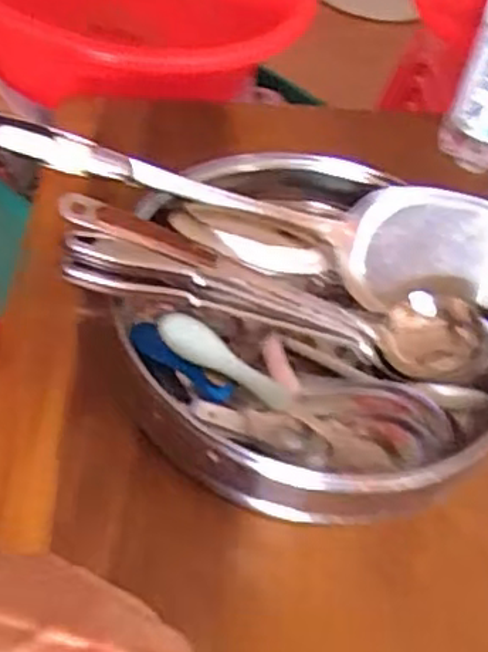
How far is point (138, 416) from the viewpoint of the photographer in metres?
0.486

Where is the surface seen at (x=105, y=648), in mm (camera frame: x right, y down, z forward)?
(-51, 116, 322)

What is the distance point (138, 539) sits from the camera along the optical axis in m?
0.463

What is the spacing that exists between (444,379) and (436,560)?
0.099 meters

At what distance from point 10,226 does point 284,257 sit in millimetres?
440

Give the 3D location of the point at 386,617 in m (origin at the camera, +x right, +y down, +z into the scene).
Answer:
(0.071, 0.145, 0.458)

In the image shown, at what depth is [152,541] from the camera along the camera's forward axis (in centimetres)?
46.2

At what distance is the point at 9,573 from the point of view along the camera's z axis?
13.56 inches

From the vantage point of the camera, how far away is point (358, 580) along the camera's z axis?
464mm

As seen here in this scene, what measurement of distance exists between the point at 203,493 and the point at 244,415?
0.048 meters

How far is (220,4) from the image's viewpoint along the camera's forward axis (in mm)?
1022

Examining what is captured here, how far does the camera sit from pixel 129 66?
716 millimetres

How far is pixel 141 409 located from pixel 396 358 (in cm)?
15.9

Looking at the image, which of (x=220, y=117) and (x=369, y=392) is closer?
(x=369, y=392)

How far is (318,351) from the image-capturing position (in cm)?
53.9

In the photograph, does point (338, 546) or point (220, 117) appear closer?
point (338, 546)

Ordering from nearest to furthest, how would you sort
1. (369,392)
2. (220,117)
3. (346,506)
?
(346,506) < (369,392) < (220,117)

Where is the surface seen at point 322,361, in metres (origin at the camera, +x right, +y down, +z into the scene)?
(0.049, 0.021, 0.541)

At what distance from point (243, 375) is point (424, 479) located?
11.3cm

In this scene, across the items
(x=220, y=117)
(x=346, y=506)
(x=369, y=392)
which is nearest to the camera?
(x=346, y=506)

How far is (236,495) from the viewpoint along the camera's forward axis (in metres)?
0.466

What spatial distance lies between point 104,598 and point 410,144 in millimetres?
494
